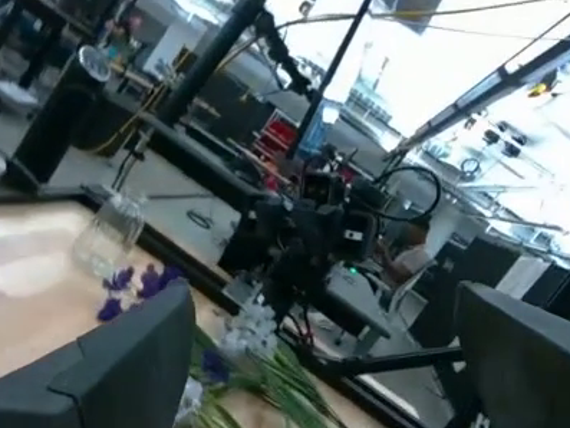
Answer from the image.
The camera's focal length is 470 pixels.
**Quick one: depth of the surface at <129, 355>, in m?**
0.071 m.

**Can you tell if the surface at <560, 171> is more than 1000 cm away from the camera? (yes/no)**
No.

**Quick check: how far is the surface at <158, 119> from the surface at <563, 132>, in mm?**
4769 mm.

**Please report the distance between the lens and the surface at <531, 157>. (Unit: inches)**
189.9 in.

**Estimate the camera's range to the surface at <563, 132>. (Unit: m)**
4.684 m.

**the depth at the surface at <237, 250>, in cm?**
113.1 cm.

